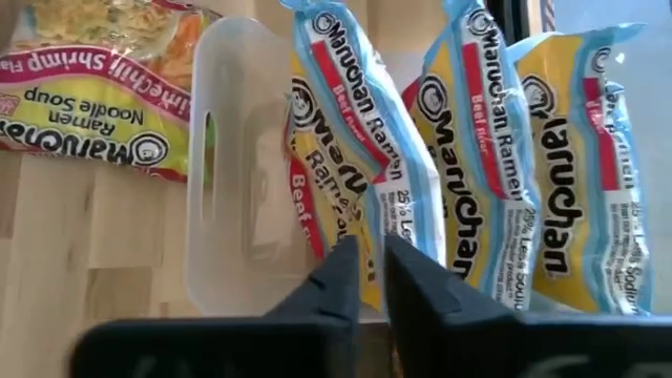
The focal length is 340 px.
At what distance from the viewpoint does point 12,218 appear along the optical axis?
20.8cm

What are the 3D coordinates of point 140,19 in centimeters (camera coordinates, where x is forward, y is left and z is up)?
(19.8, 11.9, 10.1)

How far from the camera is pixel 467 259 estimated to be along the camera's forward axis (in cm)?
14.6

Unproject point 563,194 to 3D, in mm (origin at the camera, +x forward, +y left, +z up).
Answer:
(136, -89, -2)

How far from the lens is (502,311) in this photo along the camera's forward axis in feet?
0.197

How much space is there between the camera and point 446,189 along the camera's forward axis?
14.9 centimetres

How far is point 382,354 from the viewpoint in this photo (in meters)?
0.219

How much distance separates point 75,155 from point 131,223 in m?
0.051

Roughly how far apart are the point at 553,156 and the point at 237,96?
0.192 m

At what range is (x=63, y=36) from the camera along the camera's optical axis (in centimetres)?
19.1

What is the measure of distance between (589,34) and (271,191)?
184 millimetres

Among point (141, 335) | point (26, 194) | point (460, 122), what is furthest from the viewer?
point (26, 194)

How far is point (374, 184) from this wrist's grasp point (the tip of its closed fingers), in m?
0.027

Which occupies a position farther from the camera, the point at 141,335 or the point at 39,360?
the point at 39,360

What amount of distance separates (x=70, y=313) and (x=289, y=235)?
0.139 meters

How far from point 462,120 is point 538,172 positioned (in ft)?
0.127

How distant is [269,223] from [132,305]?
0.097m

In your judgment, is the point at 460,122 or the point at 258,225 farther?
the point at 258,225

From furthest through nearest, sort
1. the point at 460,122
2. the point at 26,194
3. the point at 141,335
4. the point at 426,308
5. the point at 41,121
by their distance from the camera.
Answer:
the point at 26,194
the point at 41,121
the point at 460,122
the point at 426,308
the point at 141,335

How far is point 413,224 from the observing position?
120 mm

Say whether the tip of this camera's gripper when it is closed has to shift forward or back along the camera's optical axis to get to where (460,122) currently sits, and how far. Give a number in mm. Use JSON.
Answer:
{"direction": "forward", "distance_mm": 31}

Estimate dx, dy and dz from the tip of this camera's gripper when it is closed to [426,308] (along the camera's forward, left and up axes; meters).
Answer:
(-0.044, -0.006, -0.004)

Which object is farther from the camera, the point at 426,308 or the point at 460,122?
the point at 460,122

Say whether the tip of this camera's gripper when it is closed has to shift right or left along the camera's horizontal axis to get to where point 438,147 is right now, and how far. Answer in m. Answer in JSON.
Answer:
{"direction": "right", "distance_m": 0.032}

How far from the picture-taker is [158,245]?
0.706 ft

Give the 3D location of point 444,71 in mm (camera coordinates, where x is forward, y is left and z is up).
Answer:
(141, -43, 49)

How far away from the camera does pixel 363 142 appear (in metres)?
0.128
